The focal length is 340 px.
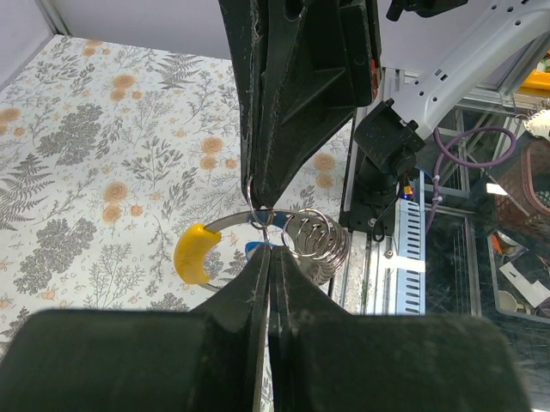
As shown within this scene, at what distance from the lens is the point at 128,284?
0.470 metres

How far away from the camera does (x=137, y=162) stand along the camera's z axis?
0.581m

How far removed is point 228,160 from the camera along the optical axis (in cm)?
58.7

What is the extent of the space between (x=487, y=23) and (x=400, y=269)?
0.328 metres

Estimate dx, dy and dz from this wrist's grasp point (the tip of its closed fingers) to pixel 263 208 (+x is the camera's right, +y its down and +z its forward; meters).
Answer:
(-0.002, -0.020, 0.002)

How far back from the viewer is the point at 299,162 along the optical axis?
0.157 metres

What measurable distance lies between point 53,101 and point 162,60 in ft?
0.771

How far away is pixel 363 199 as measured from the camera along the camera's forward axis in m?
0.534

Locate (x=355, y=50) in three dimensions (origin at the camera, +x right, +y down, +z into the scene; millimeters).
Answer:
(38, -77, 159)

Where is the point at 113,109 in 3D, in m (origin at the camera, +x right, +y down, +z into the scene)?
(-0.319, -0.198, 0.648)

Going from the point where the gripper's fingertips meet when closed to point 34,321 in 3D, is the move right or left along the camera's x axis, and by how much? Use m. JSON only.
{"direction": "left", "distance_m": 0.021}

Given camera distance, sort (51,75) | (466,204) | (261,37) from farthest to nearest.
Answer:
(51,75) > (466,204) > (261,37)

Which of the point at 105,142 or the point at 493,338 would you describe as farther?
the point at 105,142

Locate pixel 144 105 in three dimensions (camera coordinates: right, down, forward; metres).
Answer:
(-0.261, -0.208, 0.655)

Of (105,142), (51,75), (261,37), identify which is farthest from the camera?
(51,75)

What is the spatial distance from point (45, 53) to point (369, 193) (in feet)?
2.500

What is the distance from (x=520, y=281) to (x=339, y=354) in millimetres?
578

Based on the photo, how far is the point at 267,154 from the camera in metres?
0.137

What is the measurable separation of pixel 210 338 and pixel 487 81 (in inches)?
33.19

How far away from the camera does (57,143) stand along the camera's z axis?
60.1 centimetres

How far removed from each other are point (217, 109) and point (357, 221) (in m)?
0.348

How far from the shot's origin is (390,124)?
0.439 meters

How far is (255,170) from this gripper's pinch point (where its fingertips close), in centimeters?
3.7

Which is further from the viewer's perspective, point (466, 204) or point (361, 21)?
point (466, 204)

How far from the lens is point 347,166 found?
1.925ft

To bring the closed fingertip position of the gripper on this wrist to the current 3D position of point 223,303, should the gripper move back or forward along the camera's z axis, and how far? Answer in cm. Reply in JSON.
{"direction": "back", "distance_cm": 6.7}
